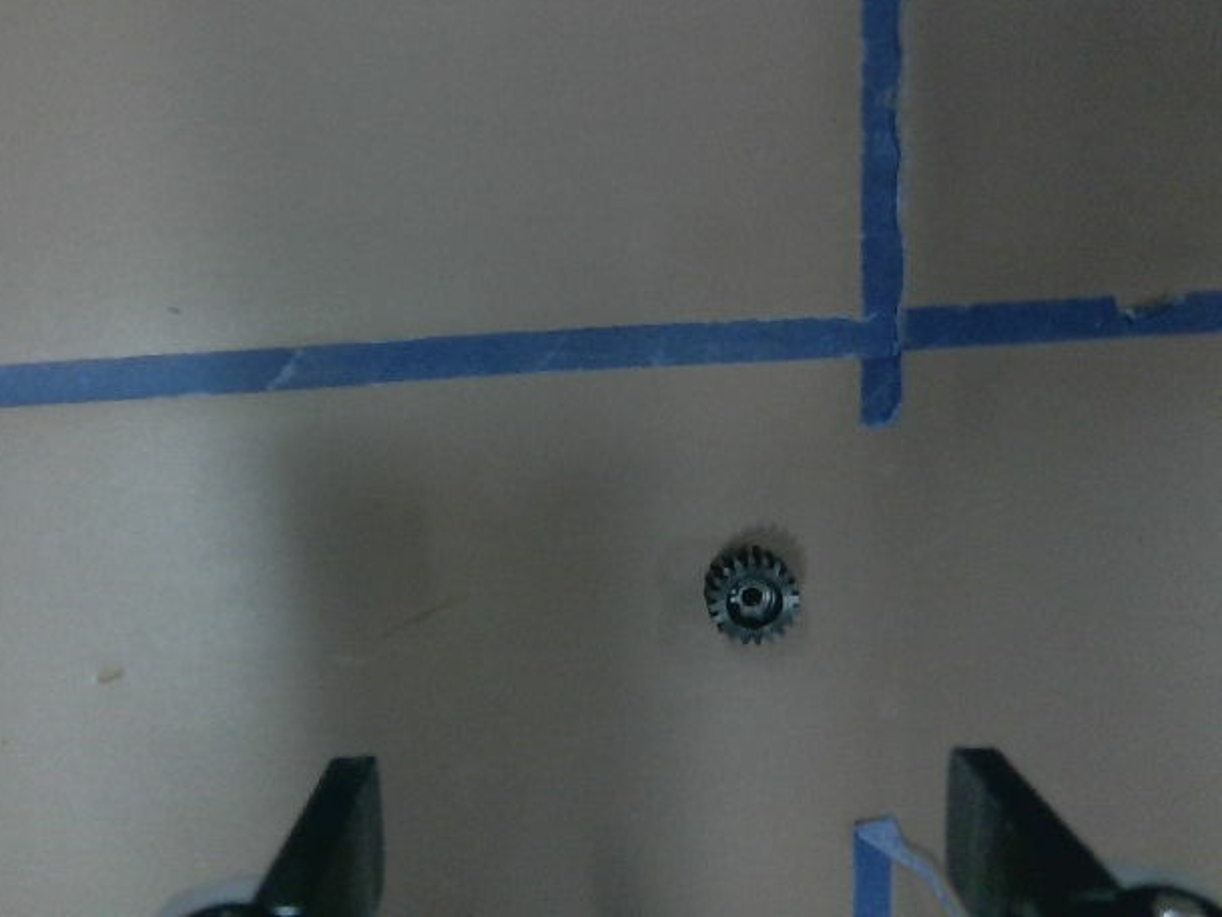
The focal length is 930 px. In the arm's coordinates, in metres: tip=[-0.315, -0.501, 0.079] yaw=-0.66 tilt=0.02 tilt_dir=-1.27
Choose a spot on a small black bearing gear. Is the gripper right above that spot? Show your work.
Small black bearing gear: pixel (751, 586)
Going straight down, the gripper lands at: (632, 636)
Gap right in the picture ≈ 0.029 m
Gap up in the picture ≈ 0.013 m
Picture right, in the arm's axes = (cos(yaw), sin(yaw)) = (cos(-0.66), sin(-0.66)) = (0.790, -0.613)
Picture up, in the arm's axes = (-sin(yaw), cos(yaw)) = (0.613, 0.790)
Move = gap right × picture right + gap up × picture up = 0.029 × (0.790, -0.613) + 0.013 × (0.613, 0.790) = (0.031, -0.008) m
Goal = tip + move = (-0.315, -0.501) + (0.031, -0.008) = (-0.284, -0.509) m
Distance to move = √(0.031² + (-0.008)²) = 0.032 m
Lined up (within 0.02 m)? 0.032 ≥ 0.02, so no
